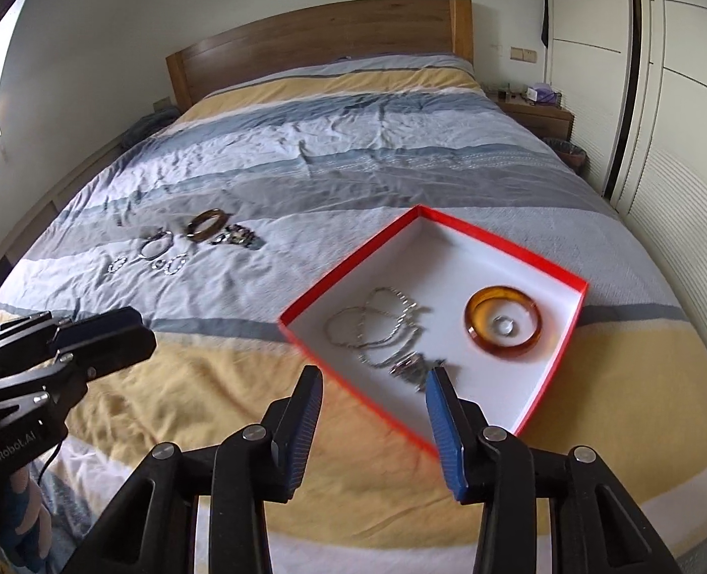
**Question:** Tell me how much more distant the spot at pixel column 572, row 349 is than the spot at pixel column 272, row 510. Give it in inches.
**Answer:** 1.8

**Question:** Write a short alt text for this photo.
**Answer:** Black grippers over jewellery on a striped bed

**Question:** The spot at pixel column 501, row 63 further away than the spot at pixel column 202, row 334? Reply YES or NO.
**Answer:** YES

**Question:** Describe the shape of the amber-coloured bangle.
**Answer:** It is a round ring with an open centre.

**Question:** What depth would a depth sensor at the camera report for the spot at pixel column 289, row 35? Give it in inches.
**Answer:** 50.7

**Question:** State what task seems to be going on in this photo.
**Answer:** Someone seems to be using grippers to sort or collect jewellery on a bed.

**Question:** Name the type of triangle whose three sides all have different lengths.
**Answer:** It is called a scalene triangle.

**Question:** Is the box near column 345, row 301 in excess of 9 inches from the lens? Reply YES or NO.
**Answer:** YES

